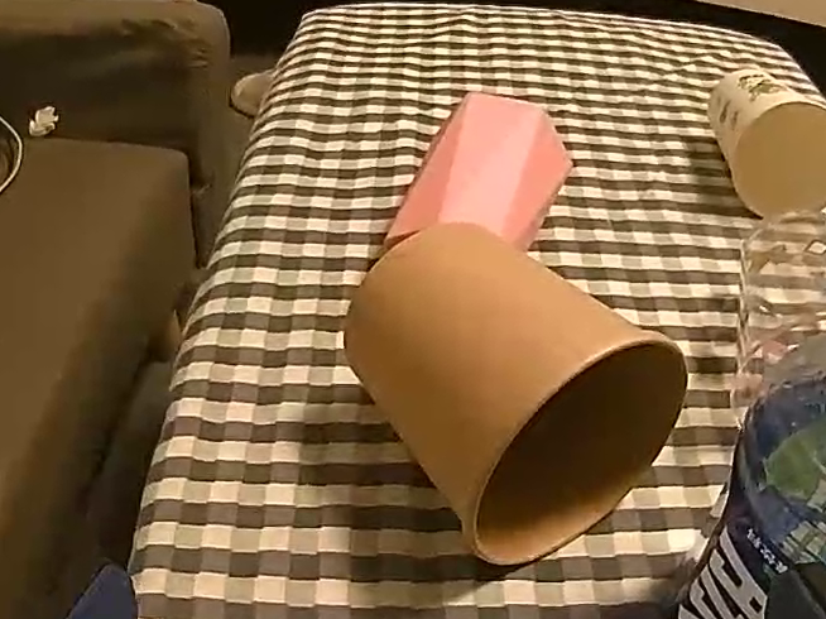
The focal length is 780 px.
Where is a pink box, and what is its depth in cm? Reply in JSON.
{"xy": [494, 168], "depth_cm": 31.9}
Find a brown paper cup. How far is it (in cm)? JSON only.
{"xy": [523, 397], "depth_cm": 20.3}
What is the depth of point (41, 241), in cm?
67.3
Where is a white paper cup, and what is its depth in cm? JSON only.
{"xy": [782, 140], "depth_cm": 36.9}
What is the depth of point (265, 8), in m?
1.634
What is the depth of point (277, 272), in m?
0.343
